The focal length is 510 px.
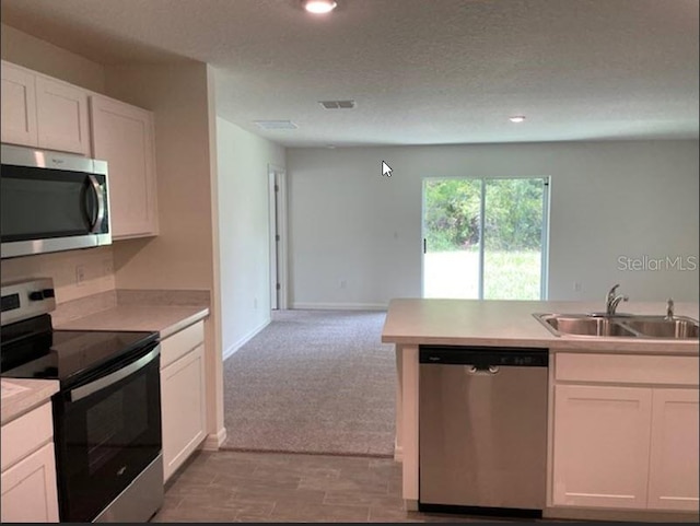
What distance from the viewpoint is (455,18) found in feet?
6.46

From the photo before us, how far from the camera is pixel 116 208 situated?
2377 millimetres

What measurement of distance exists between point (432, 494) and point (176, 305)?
1601 mm

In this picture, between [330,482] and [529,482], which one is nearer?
[529,482]

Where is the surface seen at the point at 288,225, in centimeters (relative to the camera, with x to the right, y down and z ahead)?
(-71, -43, 595)

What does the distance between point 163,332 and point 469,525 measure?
1604 millimetres

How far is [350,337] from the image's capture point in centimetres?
518

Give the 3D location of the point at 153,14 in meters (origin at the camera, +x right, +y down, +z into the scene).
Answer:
(-0.75, -0.95, 1.96)

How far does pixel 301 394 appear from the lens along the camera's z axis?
3654 millimetres

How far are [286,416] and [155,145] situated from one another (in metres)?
1.79

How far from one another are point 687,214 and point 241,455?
2.54 meters

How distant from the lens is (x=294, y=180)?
5.33m

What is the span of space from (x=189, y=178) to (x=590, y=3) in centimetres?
197

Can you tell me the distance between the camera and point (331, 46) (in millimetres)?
2322

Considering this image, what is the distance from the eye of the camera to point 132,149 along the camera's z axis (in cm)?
252

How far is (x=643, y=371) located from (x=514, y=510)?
839mm

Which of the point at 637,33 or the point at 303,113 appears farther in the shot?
the point at 303,113

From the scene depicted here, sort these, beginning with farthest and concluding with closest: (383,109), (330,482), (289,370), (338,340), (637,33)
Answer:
(338,340)
(289,370)
(383,109)
(330,482)
(637,33)

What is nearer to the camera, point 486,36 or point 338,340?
point 486,36

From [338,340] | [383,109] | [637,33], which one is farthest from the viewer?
[338,340]

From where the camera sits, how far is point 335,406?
3.43m

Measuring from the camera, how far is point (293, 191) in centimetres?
536

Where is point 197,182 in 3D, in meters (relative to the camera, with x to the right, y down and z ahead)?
(-0.80, -0.43, 2.71)
